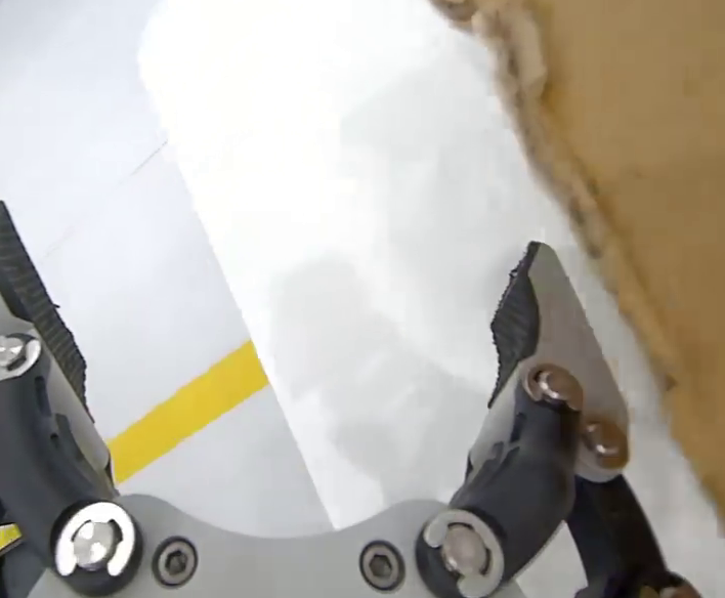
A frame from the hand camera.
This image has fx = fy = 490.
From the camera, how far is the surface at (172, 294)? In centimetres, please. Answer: 118.4cm
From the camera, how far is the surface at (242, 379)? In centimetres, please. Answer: 109.7cm
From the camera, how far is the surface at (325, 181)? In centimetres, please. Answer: 22.1cm
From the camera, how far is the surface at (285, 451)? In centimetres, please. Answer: 104.0cm
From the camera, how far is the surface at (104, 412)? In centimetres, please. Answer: 120.2cm
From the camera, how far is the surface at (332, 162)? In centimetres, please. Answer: 22.2cm
